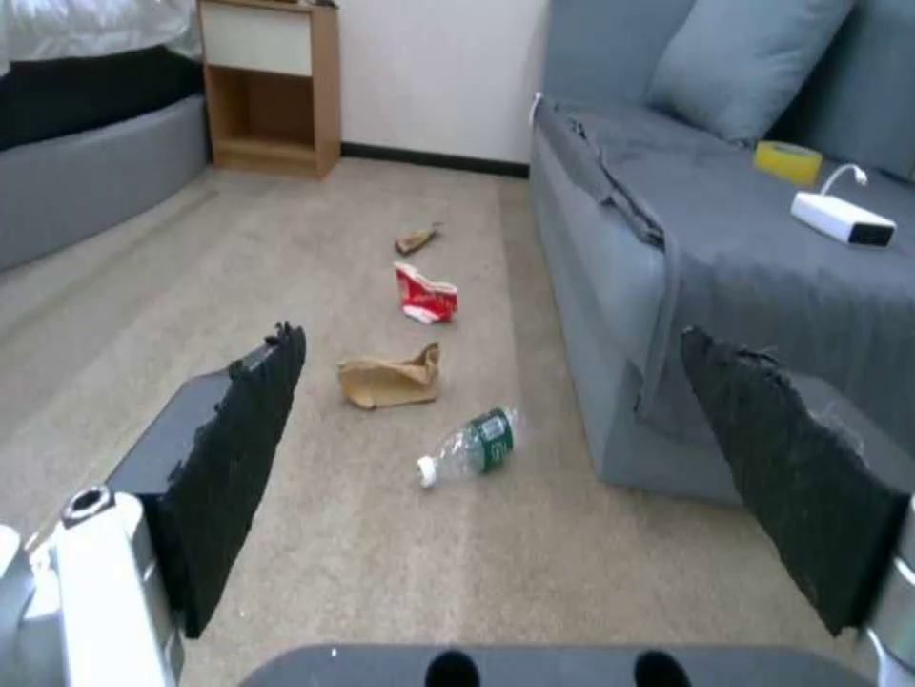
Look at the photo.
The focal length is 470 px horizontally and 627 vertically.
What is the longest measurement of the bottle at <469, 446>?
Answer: 15.9 centimeters
